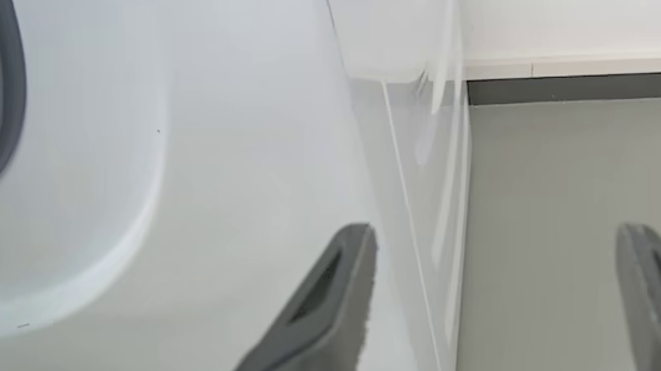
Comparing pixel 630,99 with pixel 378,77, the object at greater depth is pixel 630,99.
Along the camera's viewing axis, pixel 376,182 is 29.3 centimetres out.
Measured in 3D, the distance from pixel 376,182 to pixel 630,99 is 70.9 centimetres.
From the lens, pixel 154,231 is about 32.9 centimetres away.
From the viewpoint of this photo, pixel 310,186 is 28.8 centimetres away.
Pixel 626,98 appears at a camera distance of 84.9 centimetres.
